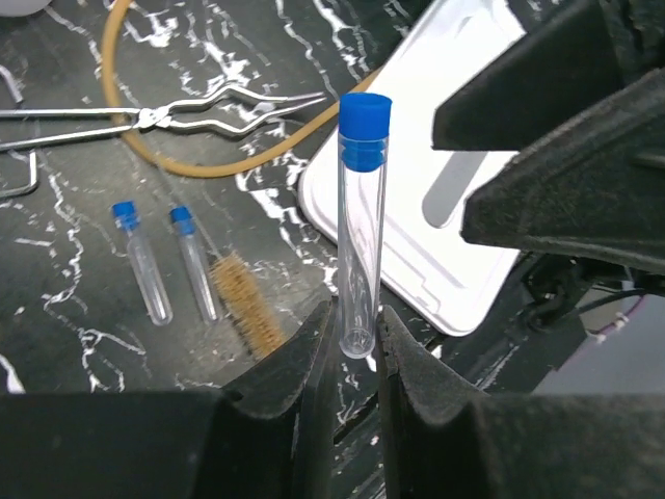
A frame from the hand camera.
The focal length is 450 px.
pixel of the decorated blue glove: decorated blue glove not found
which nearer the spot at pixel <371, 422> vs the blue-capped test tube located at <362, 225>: blue-capped test tube located at <362, 225>
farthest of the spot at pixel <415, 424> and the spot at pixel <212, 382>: spot at pixel <212, 382>
